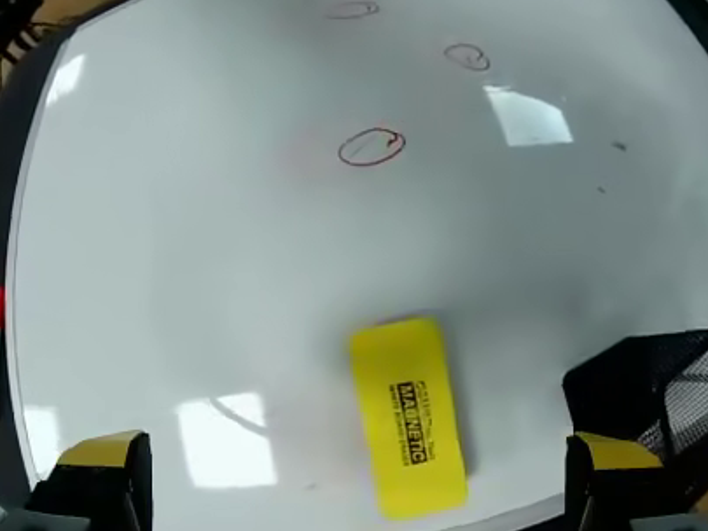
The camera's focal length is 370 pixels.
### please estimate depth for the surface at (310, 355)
About 21.2 cm

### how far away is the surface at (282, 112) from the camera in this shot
About 25.2 cm

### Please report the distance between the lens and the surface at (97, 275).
About 23.1 cm

